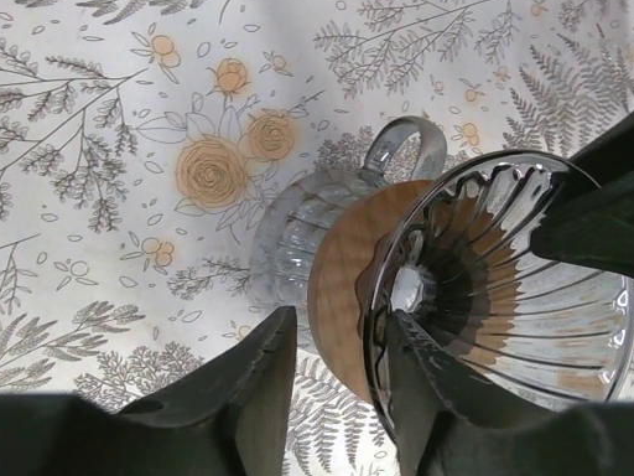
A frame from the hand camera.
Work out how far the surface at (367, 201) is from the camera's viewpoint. Around 0.191 metres
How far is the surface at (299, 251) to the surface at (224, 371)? Around 0.147 metres
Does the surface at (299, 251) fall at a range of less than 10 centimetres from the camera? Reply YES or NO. NO
